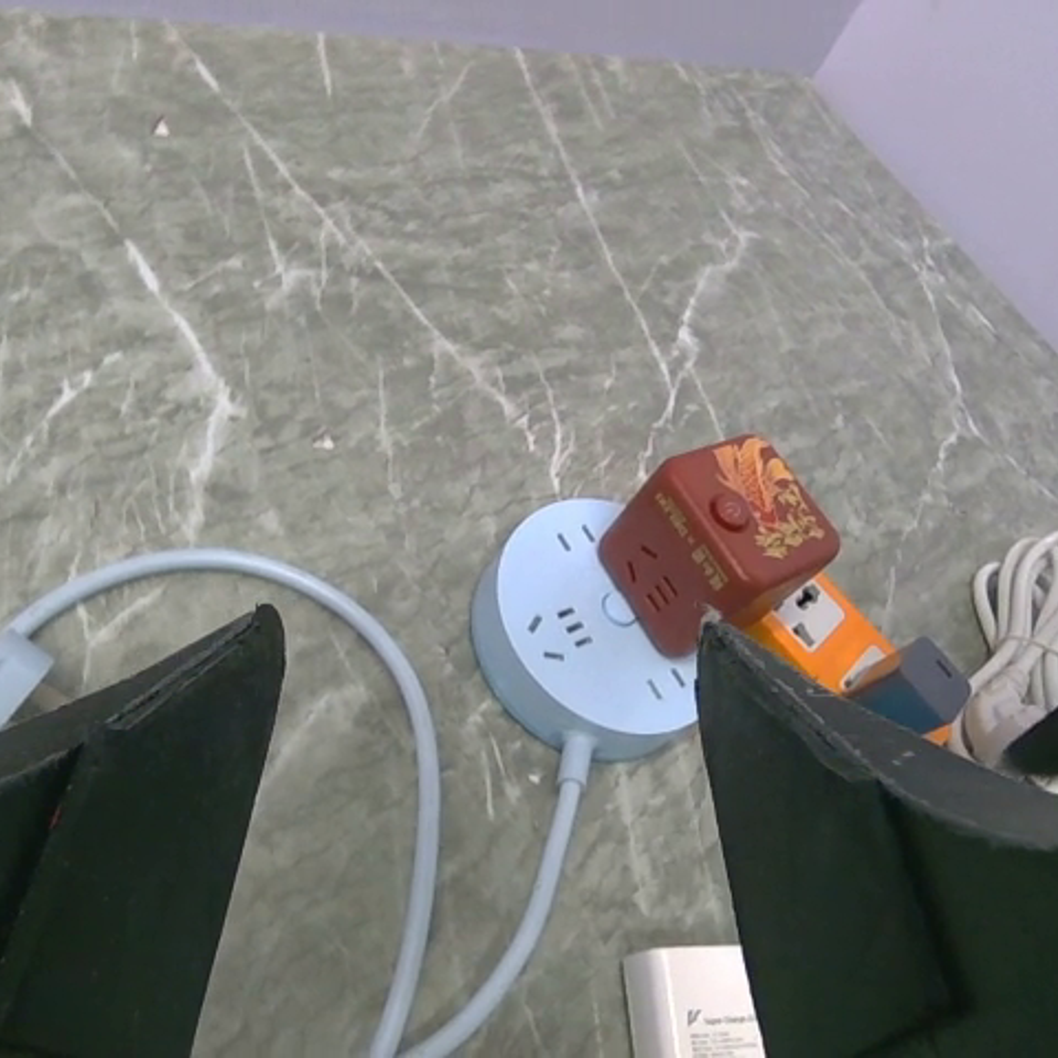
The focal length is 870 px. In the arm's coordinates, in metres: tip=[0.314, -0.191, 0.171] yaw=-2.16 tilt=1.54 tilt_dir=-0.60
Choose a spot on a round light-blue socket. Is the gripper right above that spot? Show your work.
Round light-blue socket: at (580, 640)
Going straight down, the gripper lands at: (317, 879)
Offset right in the picture: about 0.076 m
Offset up in the picture: about 0.086 m
Picture right, in the arm's axes = (cos(yaw), sin(yaw)) = (cos(-2.16), sin(-2.16)) = (-0.556, -0.831)
Picture up, in the arm's axes = (-sin(yaw), cos(yaw)) = (0.831, -0.556)
Move = offset right * picture right + offset up * picture up = 0.076 * (-0.556, -0.831) + 0.086 * (0.831, -0.556) = (0.029, -0.111) m
Goal = tip + move = (0.314, -0.191) + (0.029, -0.111) = (0.343, -0.302) m
Distance to move = sqrt(0.029^2 + (-0.111)^2) = 0.115 m
Lined up (within 0.02 m)? 0.115 >= 0.02, so no
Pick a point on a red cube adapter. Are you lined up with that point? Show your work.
Red cube adapter: at (719, 541)
Going straight down, the gripper lands at: (317, 879)
Offset right in the picture: about 0.100 m
Offset up in the picture: about 0.097 m
Picture right, in the arm's axes = (cos(yaw), sin(yaw)) = (cos(-2.16), sin(-2.16)) = (-0.556, -0.831)
Picture up, in the arm's axes = (-sin(yaw), cos(yaw)) = (0.831, -0.556)
Move = offset right * picture right + offset up * picture up = 0.100 * (-0.556, -0.831) + 0.097 * (0.831, -0.556) = (0.025, -0.137) m
Goal = tip + move = (0.314, -0.191) + (0.025, -0.137) = (0.339, -0.328) m
Distance to move = sqrt(0.025^2 + (-0.137)^2) = 0.139 m
Lined up (within 0.02 m)? 0.139 >= 0.02, so no
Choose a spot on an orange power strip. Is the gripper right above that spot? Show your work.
Orange power strip: at (823, 629)
Going straight down, the gripper lands at: (317, 879)
Offset right in the picture: about 0.187 m
Offset up in the picture: about 0.116 m
Picture right, in the arm's axes = (cos(yaw), sin(yaw)) = (cos(-2.16), sin(-2.16)) = (-0.556, -0.831)
Picture up, in the arm's axes = (-sin(yaw), cos(yaw)) = (0.831, -0.556)
Move = offset right * picture right + offset up * picture up = 0.187 * (-0.556, -0.831) + 0.116 * (0.831, -0.556) = (-0.008, -0.220) m
Goal = tip + move = (0.314, -0.191) + (-0.008, -0.220) = (0.306, -0.411) m
Distance to move = sqrt((-0.008)^2 + (-0.220)^2) = 0.220 m
Lined up (within 0.02 m)? 0.220 >= 0.02, so no
